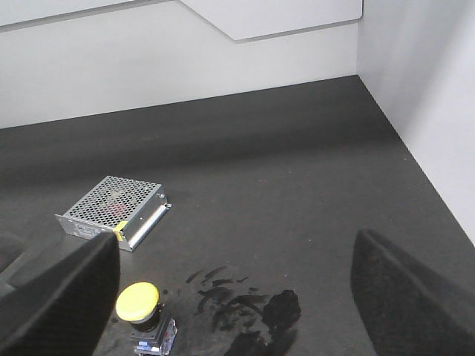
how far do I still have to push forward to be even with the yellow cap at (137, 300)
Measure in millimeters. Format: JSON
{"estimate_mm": 170}

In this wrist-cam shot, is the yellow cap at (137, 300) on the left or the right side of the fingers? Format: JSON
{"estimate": "left"}

